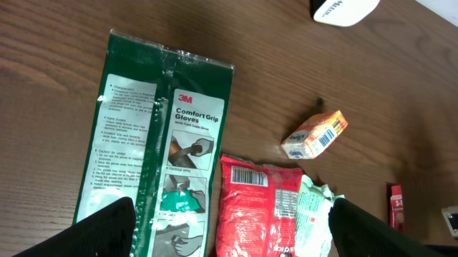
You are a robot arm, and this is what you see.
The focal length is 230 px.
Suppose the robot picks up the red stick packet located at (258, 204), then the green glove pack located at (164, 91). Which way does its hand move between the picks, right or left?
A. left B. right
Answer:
A
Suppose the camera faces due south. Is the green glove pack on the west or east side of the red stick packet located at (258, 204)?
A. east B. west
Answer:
A
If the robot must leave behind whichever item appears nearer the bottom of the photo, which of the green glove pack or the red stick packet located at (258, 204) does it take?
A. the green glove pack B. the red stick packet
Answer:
A
